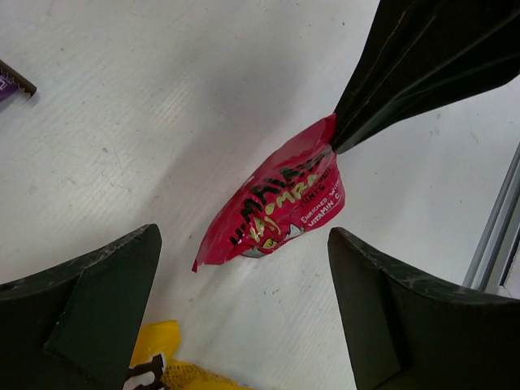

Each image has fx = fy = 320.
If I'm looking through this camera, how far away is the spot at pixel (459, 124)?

300 mm.

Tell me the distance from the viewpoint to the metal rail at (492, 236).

Its depth is about 305 mm.

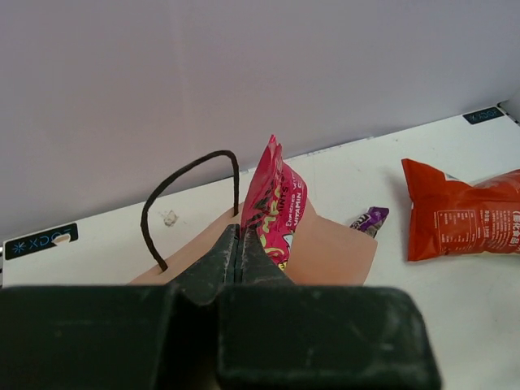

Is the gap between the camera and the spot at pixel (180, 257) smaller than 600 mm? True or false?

True.

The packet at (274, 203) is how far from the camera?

Roughly 166 mm from the viewpoint.

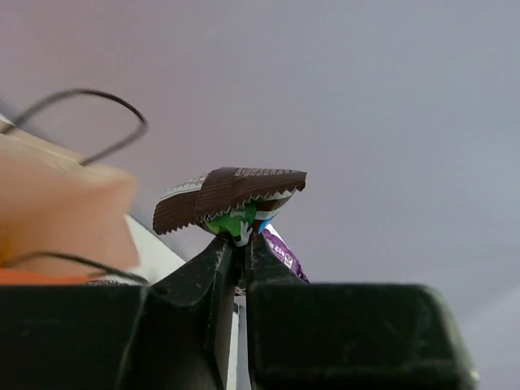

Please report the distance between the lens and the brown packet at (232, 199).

Somewhere near 115 mm.

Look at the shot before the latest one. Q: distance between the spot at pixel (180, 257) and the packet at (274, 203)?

Straight line: 125 mm.

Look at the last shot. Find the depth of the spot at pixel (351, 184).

It's about 663 mm away.

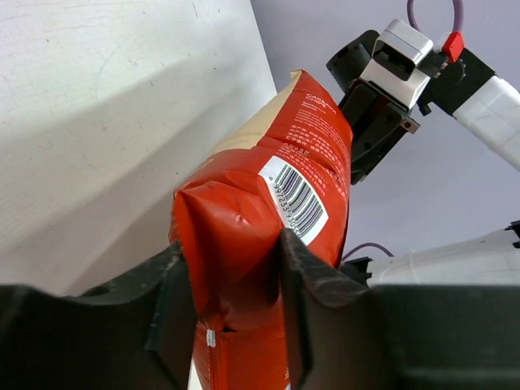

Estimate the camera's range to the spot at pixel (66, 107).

Close to 227 mm.

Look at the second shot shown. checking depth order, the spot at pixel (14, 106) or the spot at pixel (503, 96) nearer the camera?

The spot at pixel (14, 106) sits closer.

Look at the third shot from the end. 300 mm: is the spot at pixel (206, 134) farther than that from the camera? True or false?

True.

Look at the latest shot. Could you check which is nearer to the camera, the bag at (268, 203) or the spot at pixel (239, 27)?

The bag at (268, 203), it seems.

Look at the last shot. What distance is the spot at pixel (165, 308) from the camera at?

Estimated at 79 mm.

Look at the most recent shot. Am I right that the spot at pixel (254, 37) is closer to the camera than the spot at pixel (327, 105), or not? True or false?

False.

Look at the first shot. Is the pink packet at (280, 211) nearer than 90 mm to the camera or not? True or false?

False.

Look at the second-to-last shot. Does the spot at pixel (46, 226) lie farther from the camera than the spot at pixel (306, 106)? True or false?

False.

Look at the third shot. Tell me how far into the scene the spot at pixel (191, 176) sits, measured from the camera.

650 mm from the camera.

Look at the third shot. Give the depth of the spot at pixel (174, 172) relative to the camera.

642 mm from the camera.

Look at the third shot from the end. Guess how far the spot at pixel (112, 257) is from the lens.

The camera is 518 mm from the spot at pixel (112, 257).

